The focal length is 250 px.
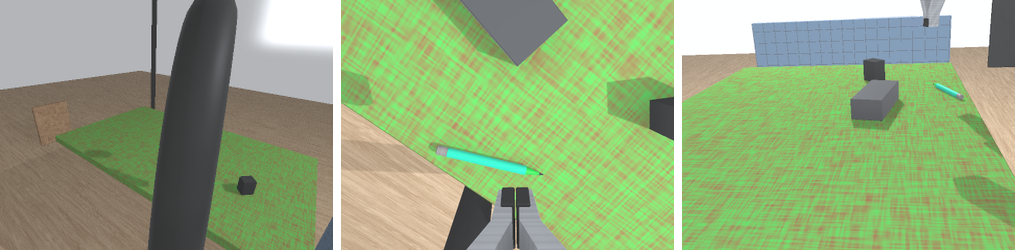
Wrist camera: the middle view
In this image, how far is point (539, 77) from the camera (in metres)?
0.241

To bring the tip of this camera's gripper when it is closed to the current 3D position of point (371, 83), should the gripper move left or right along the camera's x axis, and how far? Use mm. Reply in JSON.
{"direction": "left", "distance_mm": 135}

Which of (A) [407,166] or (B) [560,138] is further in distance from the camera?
(A) [407,166]

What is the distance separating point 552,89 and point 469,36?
0.302 feet

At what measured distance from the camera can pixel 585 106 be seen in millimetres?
248

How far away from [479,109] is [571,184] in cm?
12.6

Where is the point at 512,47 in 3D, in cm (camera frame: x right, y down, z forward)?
(0.4, -6.2, 20.0)

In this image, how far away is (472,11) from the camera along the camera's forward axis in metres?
0.194

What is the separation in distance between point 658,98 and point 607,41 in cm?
7.6

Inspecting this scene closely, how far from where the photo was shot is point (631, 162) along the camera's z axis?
10.34 inches

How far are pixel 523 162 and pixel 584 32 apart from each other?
13.9cm

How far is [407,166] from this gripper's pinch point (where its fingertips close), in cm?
92.1

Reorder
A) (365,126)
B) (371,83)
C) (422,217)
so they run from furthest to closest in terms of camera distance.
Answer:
1. (422,217)
2. (365,126)
3. (371,83)

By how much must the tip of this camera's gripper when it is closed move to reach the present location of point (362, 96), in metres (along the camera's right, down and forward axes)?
(-0.146, -0.072, 0.112)

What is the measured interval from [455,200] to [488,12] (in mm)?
912

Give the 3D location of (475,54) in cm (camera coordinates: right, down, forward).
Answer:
(-3.0, -6.6, 23.5)

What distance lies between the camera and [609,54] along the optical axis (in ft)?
0.773

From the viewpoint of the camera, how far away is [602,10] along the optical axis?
8.90 inches

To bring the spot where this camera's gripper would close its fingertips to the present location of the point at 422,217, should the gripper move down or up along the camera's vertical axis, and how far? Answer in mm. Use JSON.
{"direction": "down", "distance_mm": 328}

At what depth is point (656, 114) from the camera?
0.237 m

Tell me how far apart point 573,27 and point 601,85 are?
0.061 metres

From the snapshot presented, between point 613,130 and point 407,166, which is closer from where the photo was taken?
point 613,130

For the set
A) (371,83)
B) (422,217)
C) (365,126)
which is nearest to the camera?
(371,83)

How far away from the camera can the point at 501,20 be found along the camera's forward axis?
0.641ft

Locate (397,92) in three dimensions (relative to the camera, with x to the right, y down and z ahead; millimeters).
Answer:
(-107, -31, 244)

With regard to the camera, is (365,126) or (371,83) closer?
(371,83)

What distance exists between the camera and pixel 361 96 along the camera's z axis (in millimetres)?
244
